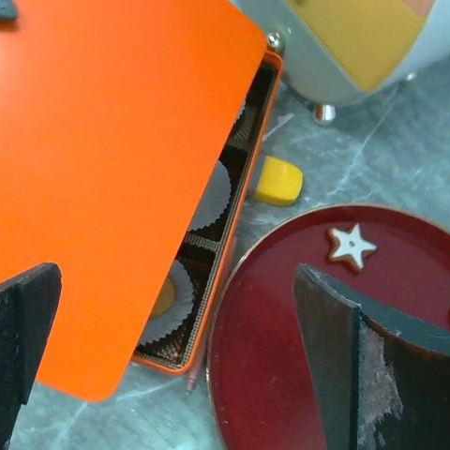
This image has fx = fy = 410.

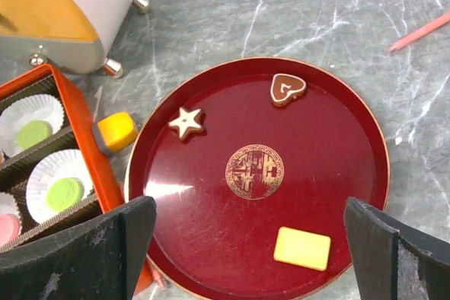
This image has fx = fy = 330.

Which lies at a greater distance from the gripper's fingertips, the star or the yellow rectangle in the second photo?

the star

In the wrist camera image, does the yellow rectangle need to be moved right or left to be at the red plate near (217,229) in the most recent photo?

left

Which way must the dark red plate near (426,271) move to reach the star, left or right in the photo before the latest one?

left

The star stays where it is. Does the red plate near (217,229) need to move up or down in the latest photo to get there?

up

